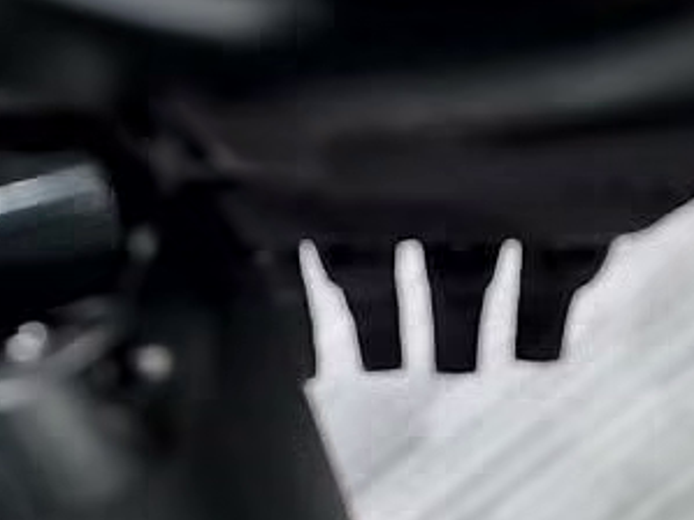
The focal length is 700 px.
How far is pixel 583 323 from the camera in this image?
0.567 m

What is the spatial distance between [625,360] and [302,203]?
21.17 inches

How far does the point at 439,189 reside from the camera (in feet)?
0.245

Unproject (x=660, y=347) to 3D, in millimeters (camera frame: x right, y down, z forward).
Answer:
(259, 70, 550)

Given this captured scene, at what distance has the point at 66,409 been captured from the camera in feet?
0.206

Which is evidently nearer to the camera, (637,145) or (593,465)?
(637,145)

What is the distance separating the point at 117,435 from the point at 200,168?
0.026m

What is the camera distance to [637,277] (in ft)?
1.862

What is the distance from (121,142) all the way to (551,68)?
1.50 inches

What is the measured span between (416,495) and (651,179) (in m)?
0.544

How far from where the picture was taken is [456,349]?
0.549 ft

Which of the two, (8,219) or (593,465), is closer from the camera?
(8,219)

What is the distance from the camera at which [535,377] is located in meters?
0.567

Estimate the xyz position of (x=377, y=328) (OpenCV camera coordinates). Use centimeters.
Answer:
(0.6, 1.4, 14.6)

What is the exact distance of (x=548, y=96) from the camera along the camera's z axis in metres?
0.062

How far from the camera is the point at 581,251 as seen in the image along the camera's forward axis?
0.129 meters

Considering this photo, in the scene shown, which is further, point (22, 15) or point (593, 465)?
point (593, 465)

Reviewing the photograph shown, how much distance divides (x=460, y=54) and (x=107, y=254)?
3.5 cm

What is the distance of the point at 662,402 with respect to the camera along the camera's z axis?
539mm

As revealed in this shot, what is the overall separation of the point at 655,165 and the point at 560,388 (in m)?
0.525

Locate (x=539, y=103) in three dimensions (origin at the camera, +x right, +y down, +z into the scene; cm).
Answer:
(1.7, -1.3, 6.2)
